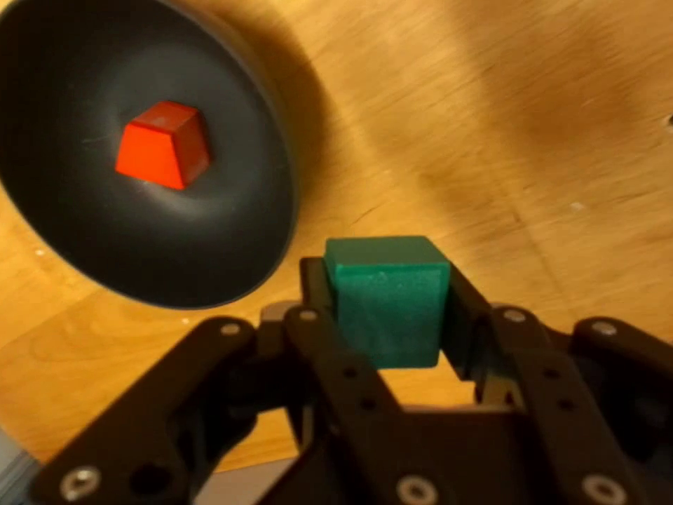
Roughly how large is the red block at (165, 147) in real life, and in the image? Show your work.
Real size ≈ 4.5 cm
Opposite edges: (156, 183), (178, 104)
Size in pixels = sqrt((178 - 156)^2 + (183 - 104)^2) = 82 px
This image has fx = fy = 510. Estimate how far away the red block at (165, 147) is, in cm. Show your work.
Depth = focal length * real size / size in pixels = 510 * 4.5 / 82 = 28.0 cm
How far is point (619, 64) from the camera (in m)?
0.225
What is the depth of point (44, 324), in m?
0.453
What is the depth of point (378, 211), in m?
0.297
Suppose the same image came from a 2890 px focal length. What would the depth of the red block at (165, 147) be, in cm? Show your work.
Depth = focal length * real size / size in pixels = 2890 * 4.5 / 82 = 158.6 cm
